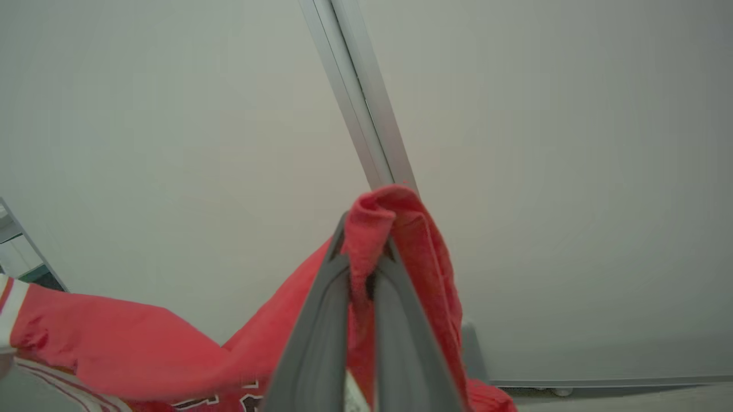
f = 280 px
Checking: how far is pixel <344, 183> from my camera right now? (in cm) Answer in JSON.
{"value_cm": 42.7}

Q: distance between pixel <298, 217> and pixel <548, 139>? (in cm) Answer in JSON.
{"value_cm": 37.7}

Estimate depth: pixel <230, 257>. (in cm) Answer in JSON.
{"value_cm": 53.7}

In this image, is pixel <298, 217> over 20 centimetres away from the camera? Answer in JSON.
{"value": true}

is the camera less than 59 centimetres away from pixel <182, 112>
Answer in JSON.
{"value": true}

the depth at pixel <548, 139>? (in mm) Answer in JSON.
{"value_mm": 344}

